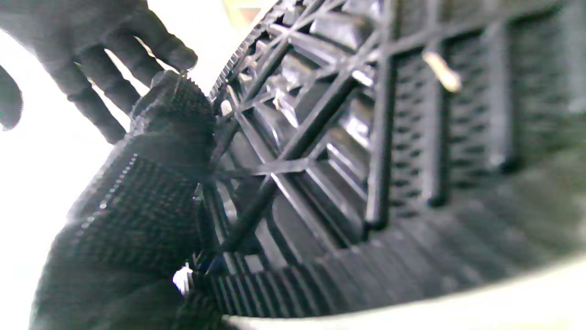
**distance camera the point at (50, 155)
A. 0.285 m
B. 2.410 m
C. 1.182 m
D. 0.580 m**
D

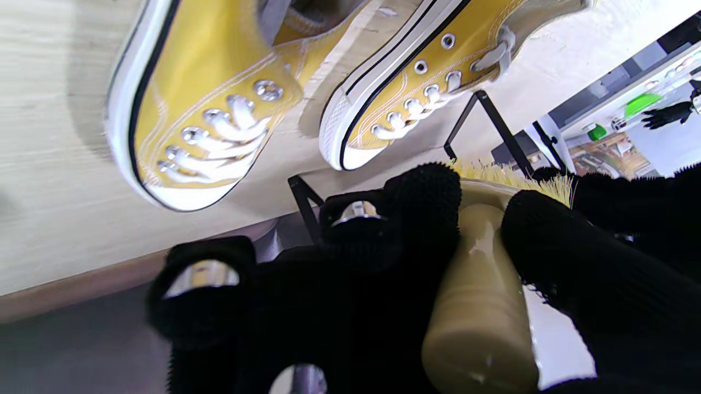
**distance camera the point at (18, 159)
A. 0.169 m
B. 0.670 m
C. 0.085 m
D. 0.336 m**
A

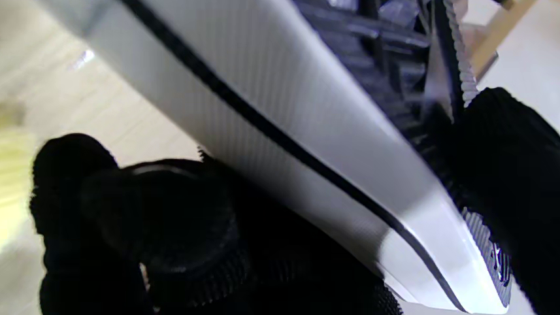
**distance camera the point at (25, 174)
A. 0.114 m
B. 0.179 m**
B

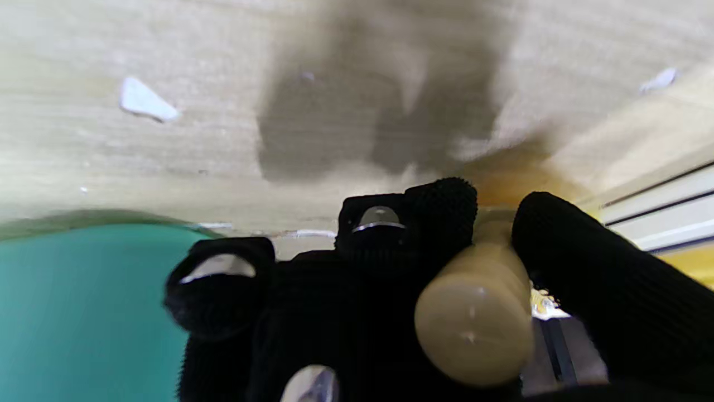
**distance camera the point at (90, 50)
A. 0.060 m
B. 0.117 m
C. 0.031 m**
A

